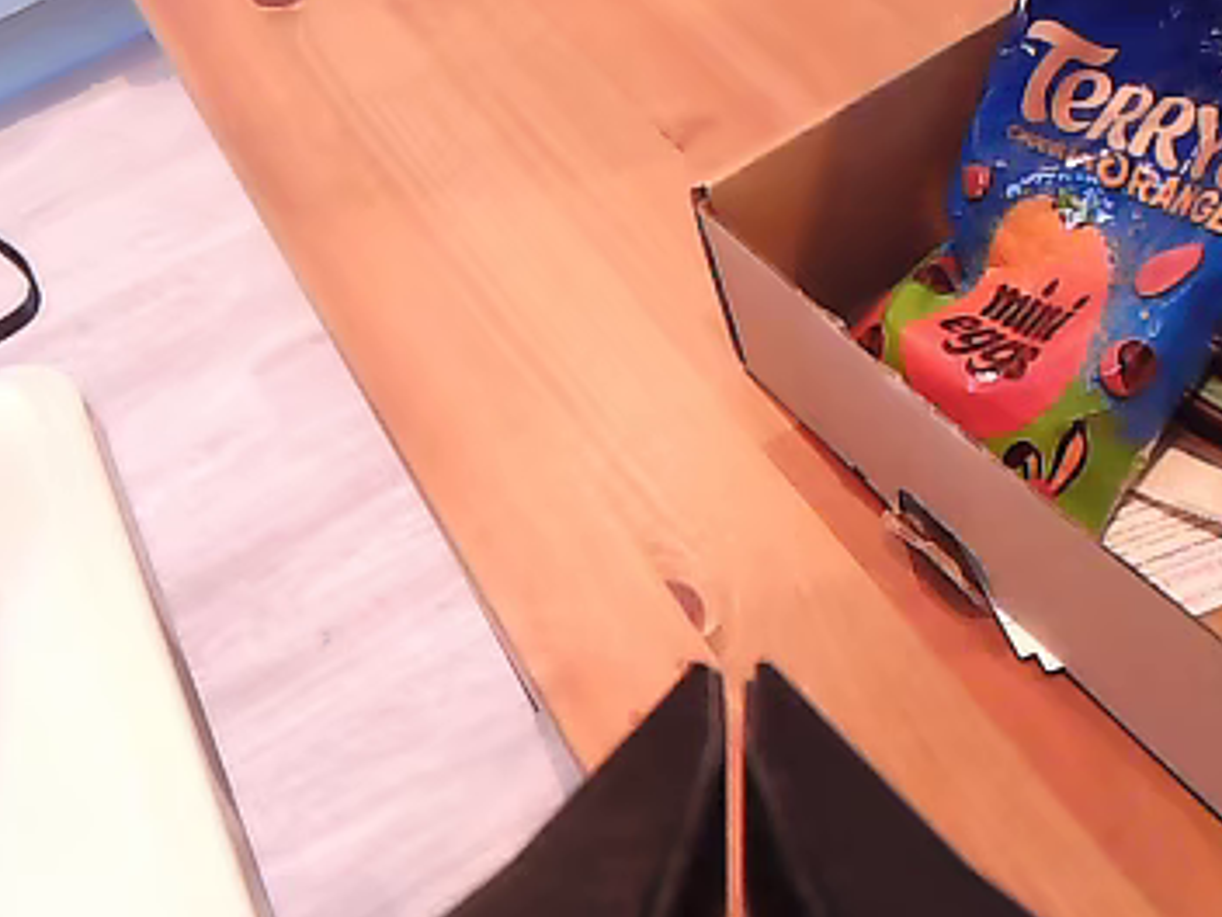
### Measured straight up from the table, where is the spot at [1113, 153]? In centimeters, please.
6.5

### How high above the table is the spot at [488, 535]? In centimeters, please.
0.0

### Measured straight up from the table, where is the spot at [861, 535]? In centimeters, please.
0.0

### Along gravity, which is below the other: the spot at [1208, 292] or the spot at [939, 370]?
spot at [939, 370]

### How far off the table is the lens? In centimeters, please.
31.8

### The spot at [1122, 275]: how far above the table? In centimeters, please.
5.5

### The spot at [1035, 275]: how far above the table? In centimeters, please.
4.5

